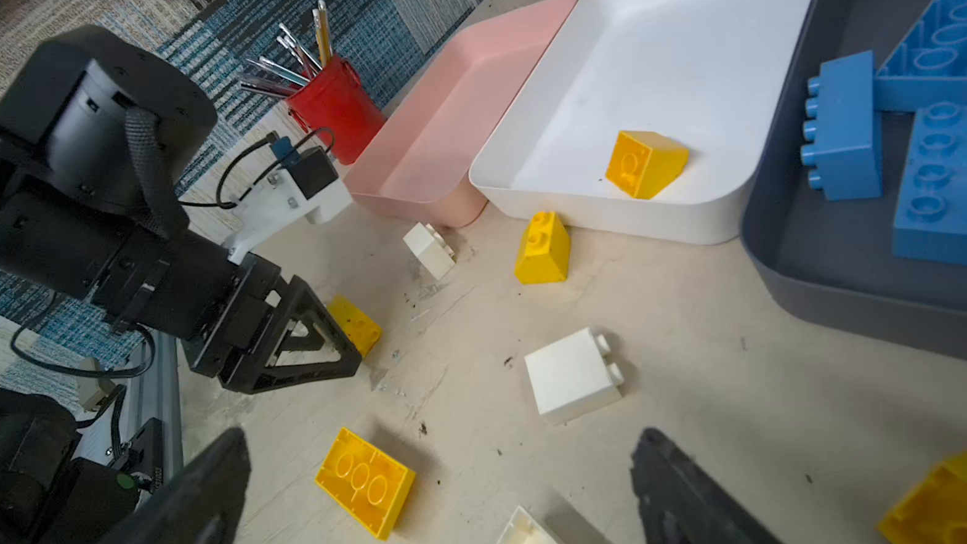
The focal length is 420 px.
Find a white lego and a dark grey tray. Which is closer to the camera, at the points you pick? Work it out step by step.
White lego: pixel (574, 379), depth ≈ 20.6 cm
Dark grey tray: pixel (936, 313), depth ≈ 13.0 cm
Compare the depths: 13.0 < 20.6
Closer: dark grey tray
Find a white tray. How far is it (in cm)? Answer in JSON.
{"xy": [669, 53], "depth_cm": 34.1}
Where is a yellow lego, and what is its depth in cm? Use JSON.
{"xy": [361, 477], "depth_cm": 23.6}
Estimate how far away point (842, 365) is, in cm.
16.5
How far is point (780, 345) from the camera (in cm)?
18.0
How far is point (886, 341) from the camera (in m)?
0.162
